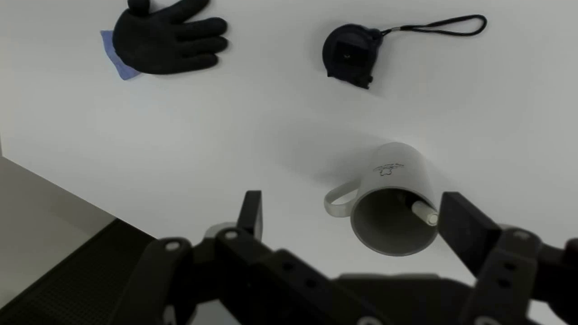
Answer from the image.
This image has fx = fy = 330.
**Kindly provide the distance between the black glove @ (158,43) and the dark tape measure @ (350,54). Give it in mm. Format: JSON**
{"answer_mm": 251}

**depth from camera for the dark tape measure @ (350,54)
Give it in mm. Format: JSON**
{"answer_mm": 365}

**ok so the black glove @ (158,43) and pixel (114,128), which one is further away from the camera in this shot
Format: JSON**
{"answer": "pixel (114,128)"}

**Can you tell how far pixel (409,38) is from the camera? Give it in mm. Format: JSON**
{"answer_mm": 366}

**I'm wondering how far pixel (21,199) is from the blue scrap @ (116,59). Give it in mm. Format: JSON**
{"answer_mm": 717}

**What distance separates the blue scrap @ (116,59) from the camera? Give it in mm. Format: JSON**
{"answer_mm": 483}

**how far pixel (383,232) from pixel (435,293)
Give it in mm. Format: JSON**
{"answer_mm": 285}

